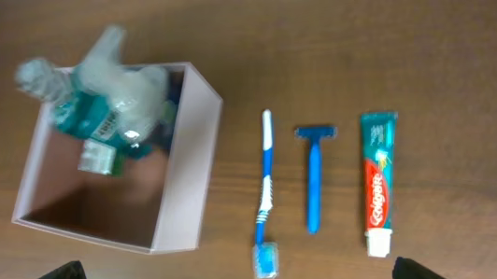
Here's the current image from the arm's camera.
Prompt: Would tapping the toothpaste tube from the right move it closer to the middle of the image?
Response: Yes

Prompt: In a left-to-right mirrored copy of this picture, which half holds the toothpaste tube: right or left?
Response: Left

